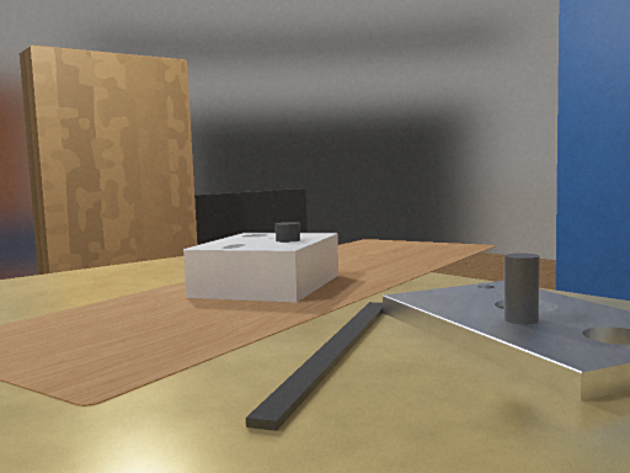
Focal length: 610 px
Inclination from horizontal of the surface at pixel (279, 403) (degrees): 0
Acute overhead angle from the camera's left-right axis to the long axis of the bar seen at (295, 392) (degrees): 71
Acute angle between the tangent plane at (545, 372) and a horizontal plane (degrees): 90
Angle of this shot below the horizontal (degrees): 7
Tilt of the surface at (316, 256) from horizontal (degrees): 90
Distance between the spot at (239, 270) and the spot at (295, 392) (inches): 9.4
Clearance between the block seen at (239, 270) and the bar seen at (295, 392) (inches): 2.5
